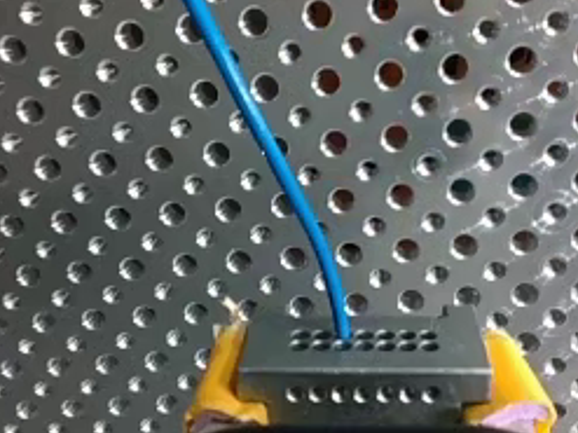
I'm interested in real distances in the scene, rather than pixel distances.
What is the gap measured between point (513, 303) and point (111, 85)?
155mm

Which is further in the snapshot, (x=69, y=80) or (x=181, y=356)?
(x=181, y=356)

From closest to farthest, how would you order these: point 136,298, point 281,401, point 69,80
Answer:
point 281,401 → point 69,80 → point 136,298

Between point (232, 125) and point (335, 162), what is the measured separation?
36 millimetres

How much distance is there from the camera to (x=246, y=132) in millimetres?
237

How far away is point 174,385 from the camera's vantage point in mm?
281

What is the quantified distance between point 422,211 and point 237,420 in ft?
0.455

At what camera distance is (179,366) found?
277 mm

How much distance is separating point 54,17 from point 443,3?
0.398 ft

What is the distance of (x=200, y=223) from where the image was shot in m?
0.252

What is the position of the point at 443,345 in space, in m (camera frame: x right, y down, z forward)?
(0.026, 0.022, 0.116)

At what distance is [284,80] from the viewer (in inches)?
8.96

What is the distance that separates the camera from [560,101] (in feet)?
0.703

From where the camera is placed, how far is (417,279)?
0.804 ft

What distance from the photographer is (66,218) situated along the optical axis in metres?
0.264

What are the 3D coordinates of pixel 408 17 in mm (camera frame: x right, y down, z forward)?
(36, -60, 214)

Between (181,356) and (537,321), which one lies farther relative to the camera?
(181,356)

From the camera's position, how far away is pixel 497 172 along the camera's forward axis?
0.226m

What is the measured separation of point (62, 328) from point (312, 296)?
10.0 centimetres

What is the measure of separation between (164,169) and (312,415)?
0.489 ft

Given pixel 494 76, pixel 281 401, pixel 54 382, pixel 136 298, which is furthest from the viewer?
pixel 54 382

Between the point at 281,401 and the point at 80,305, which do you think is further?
the point at 80,305

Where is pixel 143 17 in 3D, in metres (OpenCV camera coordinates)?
(-0.045, -0.062, 0.228)
